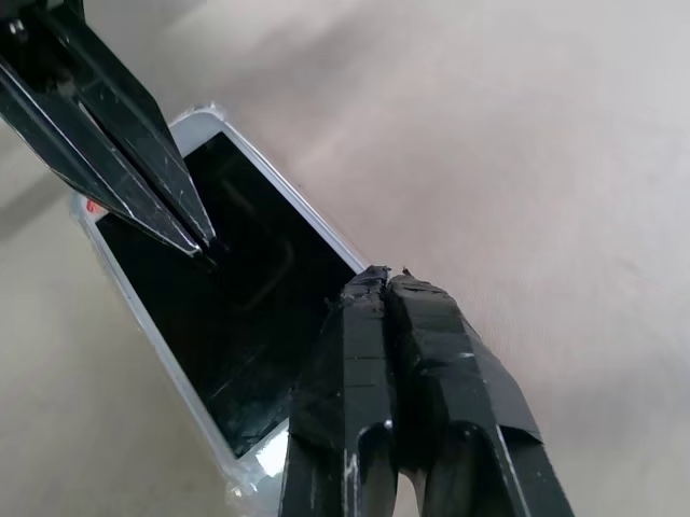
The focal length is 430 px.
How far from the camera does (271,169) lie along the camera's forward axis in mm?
129

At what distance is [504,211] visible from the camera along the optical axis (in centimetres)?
11.8

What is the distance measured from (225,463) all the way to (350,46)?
0.433ft

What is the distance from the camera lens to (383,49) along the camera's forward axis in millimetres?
143

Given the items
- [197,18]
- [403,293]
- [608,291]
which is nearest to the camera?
[403,293]

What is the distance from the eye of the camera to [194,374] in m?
0.10

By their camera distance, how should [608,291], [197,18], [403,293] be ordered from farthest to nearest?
[197,18]
[608,291]
[403,293]

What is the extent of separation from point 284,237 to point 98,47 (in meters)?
0.07

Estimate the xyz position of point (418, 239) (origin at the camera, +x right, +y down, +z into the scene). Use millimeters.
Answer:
(22, -5, 117)

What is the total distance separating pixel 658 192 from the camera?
0.374 feet

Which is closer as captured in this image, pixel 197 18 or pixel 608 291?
pixel 608 291

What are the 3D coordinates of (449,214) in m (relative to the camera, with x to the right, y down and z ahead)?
(0.031, -0.012, 0.119)

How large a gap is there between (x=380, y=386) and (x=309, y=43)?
130mm

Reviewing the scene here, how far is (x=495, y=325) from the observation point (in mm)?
107

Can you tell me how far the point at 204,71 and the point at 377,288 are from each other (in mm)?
111

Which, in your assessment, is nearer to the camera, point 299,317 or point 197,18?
point 299,317

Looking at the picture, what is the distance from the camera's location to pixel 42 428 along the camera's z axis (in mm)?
109

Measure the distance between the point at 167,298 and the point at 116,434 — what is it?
36 mm

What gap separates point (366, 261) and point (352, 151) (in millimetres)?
37

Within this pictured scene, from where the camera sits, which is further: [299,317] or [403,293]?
[299,317]

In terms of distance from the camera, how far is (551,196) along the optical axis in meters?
0.12

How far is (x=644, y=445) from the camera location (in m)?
0.09

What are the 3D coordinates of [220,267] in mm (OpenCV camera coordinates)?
(-32, 2, 114)
